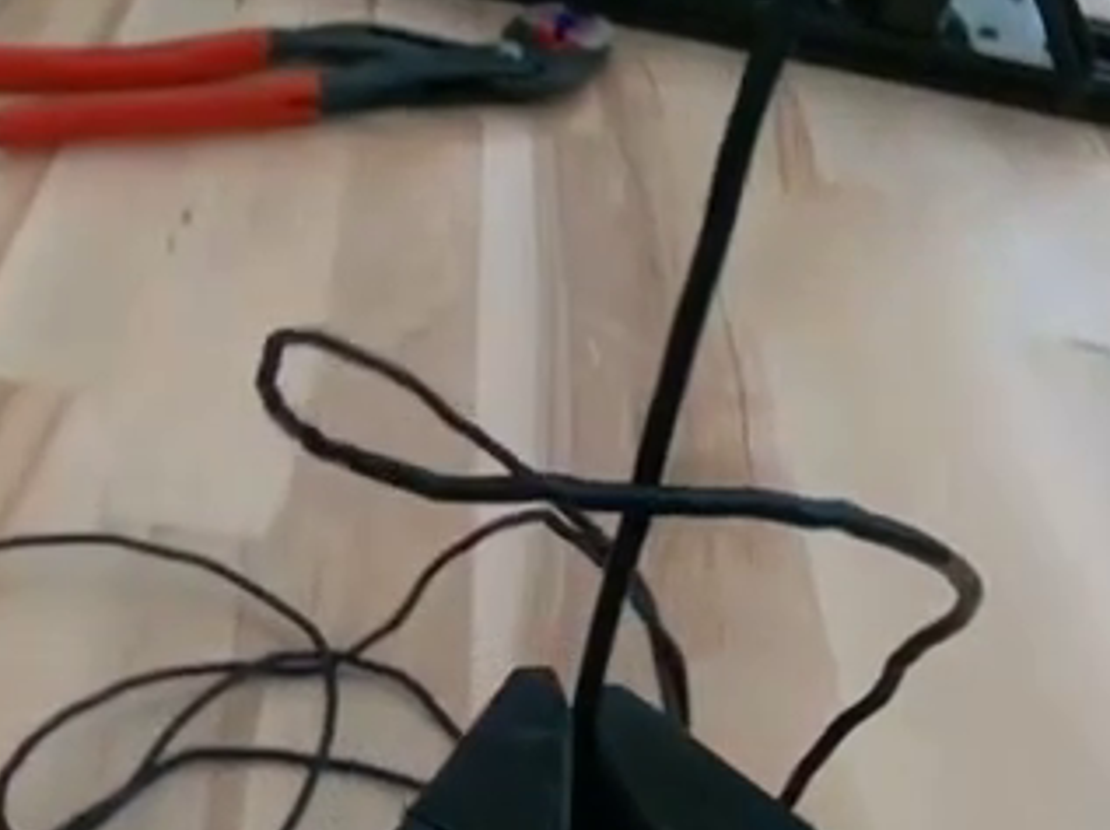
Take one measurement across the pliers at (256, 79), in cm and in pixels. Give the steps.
Actual size: about 20.8 cm
Edge pixels: (42, 94), (608, 55)
Size in the image = sqrt((608 - 42)^2 + (94 - 55)^2) = 567 px
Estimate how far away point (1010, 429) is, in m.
0.34
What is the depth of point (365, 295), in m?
0.33
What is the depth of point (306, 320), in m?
0.31
